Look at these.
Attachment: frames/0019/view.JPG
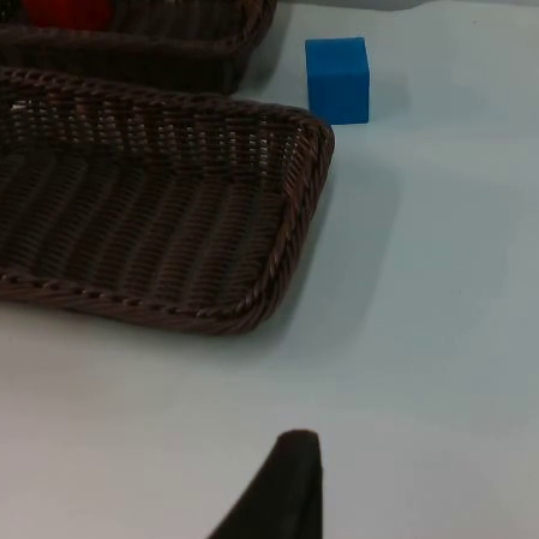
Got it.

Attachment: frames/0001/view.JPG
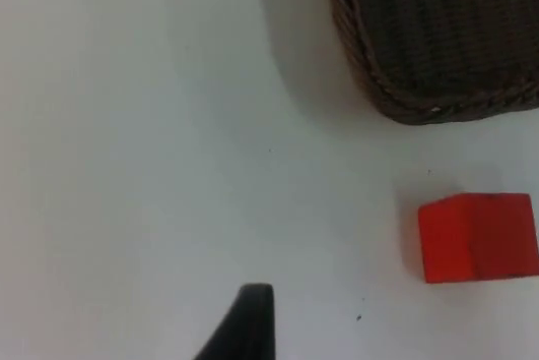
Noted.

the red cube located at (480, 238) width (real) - 6.7 cm
